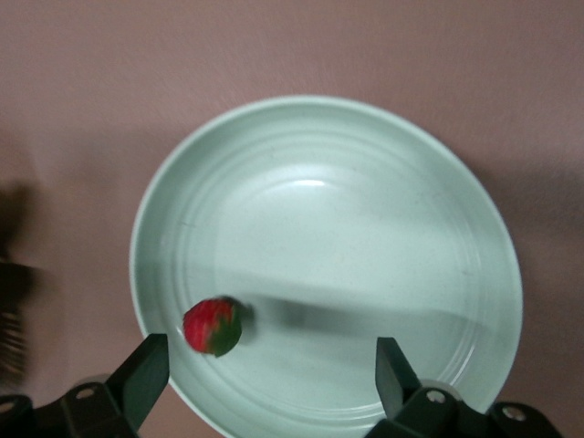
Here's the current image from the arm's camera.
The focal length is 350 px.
[request] Tell me how far into the scene the spot at pixel <535, 213> sits, measured from the camera. [centimetres] Answer in JSON.
[reply] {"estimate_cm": 16.5}
[request] Can you tell me whether the spot at pixel <210, 162> or the spot at pixel <391, 120> is closer to the camera? Answer in JSON.
[reply] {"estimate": "spot at pixel <391, 120>"}
[request] Is the spot at pixel <202, 341> more remote from the camera than the spot at pixel <36, 190>? Answer in JSON.
[reply] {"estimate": false}
[request] How far away from the viewer does the spot at pixel <532, 277> sit, in centimetres? Answer in JSON.
[reply] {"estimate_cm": 17.1}
[request] From where this photo was taken, how far away is the spot at pixel <329, 369>, in centimetres? Answer in JSON.
[reply] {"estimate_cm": 20.4}
